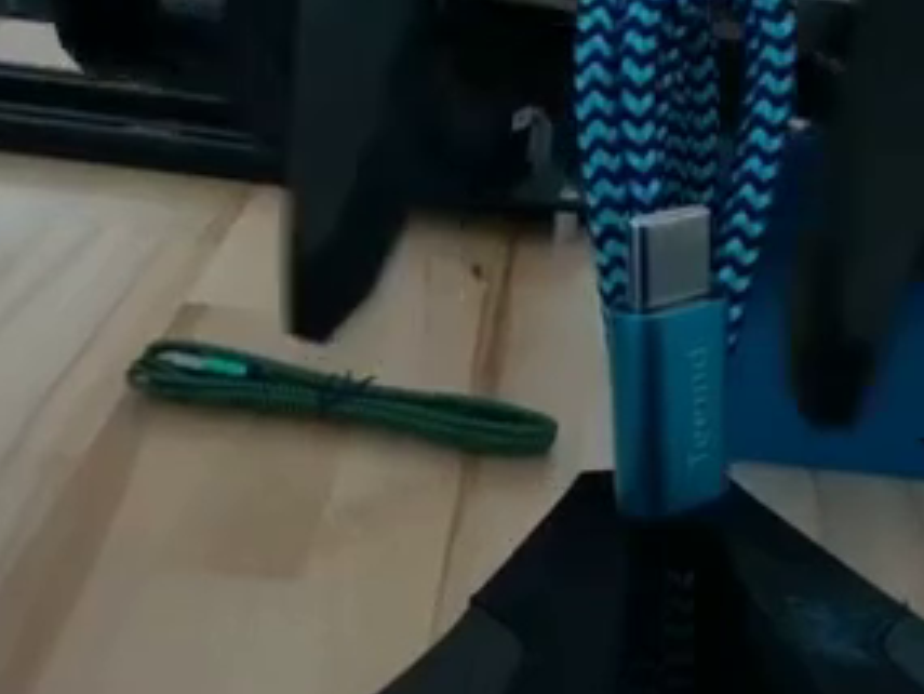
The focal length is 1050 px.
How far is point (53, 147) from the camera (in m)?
0.562
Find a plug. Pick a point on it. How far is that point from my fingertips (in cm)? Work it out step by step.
Where the fingertips would meet: pixel (668, 541), depth ≈ 11.0 cm
Plug: pixel (669, 348), depth ≈ 9.5 cm
Forward = object depth − fingertip depth = 9.5 − 11.0 = -1.5 cm
Right of the fingertips ≈ -0.1 cm
Down from the fingertips ≈ -2.0 cm
Distance = √(forward² + right² + down²) = √((-1.5)² + (-0.1)² + (-2.0)²) = 2.5 cm
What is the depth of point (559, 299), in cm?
50.9
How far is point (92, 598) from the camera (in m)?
0.335
